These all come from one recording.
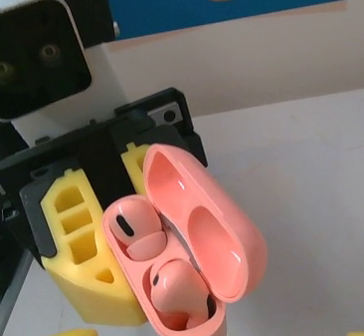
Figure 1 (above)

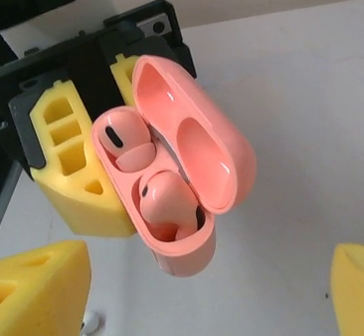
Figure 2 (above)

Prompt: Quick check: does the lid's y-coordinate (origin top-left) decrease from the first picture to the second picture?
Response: yes

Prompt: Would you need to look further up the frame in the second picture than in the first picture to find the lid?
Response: yes

